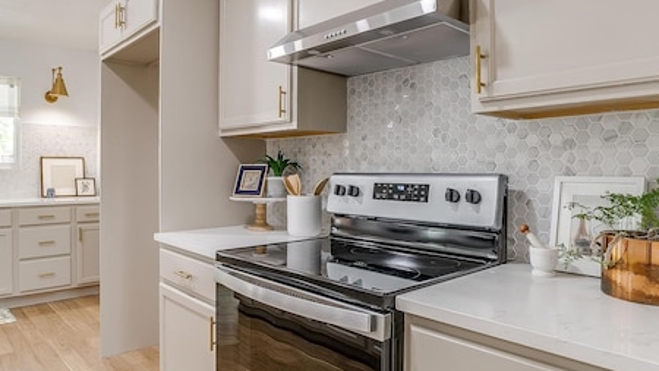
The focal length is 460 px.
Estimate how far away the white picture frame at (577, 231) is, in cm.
134.0
